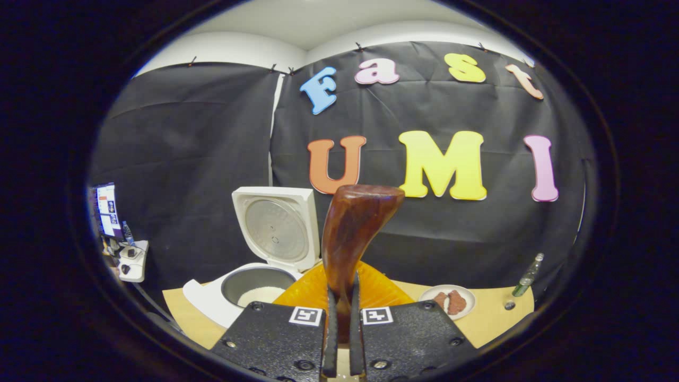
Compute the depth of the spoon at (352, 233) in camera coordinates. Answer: Approximately 3.0 in.
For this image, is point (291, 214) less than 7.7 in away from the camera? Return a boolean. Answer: false
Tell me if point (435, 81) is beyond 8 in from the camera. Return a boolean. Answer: true
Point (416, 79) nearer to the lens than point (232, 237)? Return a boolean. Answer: true
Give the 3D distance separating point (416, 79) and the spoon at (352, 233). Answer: Straight line: 34.0 in.
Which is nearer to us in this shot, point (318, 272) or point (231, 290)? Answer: Point (318, 272), I think.
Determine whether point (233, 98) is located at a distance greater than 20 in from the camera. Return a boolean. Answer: true
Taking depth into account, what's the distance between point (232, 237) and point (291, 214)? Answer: Roughly 34.2 in in a straight line.
